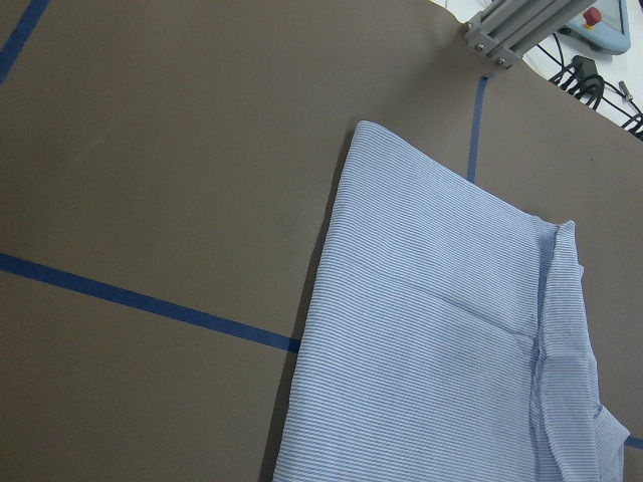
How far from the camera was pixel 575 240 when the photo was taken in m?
0.50

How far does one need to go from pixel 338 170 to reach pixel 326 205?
37 mm

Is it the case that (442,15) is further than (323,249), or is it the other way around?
(442,15)

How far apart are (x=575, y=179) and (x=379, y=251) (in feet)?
1.00

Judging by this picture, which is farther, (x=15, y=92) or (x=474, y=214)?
(x=474, y=214)

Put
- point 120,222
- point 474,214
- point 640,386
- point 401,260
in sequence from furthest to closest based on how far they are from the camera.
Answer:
point 640,386 > point 474,214 > point 401,260 > point 120,222

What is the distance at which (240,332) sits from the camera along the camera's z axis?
33.2 cm

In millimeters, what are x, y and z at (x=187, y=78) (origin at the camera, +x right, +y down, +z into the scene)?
(-105, -129, 364)

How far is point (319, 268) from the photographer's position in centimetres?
36.9

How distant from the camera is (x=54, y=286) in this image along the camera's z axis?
0.948 feet

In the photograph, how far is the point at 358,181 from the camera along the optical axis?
407mm

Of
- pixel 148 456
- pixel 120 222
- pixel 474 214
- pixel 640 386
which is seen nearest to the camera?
pixel 148 456

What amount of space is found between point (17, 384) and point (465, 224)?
1.237ft

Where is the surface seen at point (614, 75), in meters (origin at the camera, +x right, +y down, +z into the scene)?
(0.542, -0.312, 0.862)

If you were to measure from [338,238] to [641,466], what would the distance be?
1.338ft

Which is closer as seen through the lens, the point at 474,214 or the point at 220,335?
the point at 220,335

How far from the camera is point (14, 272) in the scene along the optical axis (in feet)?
0.92

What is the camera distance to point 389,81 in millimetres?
459

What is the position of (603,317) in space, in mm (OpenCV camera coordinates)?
(309, 81, 512)

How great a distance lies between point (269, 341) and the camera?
34.0 centimetres

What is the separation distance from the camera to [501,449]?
1.315ft

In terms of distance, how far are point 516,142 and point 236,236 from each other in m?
0.35

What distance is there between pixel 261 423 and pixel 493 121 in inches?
15.58
